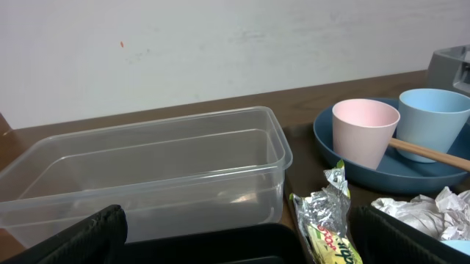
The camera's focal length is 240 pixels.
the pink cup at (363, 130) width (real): 6.8 cm
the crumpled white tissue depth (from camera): 21.4 cm
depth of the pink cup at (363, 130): 27.0 cm
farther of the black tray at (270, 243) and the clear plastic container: The clear plastic container
